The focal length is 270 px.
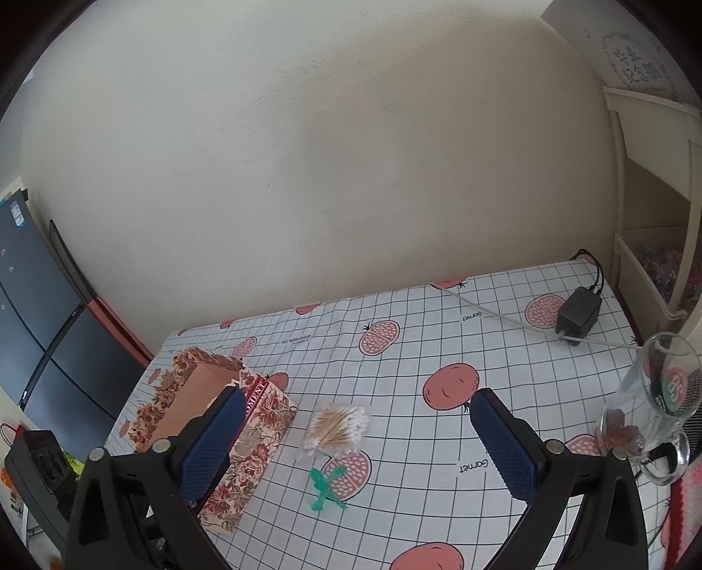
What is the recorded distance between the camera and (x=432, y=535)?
0.604 ft

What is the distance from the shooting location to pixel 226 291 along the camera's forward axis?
2.390 feet

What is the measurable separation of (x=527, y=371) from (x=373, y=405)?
200 millimetres

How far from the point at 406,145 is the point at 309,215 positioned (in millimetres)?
227

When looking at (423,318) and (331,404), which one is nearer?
(331,404)

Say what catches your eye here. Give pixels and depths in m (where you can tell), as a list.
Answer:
- swab bag (336, 430): 0.293 m
- black power adapter (578, 314): 0.243 m
- glass mug (658, 395)
- tablecloth (439, 342): 0.363 m

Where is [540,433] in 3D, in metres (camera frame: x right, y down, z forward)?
(0.192, 0.129, 0.211)

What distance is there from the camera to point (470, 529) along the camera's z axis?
0.571ft

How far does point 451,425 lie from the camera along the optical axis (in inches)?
10.57

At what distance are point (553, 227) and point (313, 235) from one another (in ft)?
1.516

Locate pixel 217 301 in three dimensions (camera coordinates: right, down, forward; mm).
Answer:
(-436, -26, 774)

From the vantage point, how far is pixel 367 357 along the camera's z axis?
15.84 inches

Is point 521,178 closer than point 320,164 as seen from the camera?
Yes

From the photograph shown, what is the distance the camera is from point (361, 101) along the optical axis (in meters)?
0.324

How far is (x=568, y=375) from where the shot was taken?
0.771ft

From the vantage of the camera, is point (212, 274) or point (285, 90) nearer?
point (285, 90)

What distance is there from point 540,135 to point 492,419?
0.430 m

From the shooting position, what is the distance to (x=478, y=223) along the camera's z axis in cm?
41.7
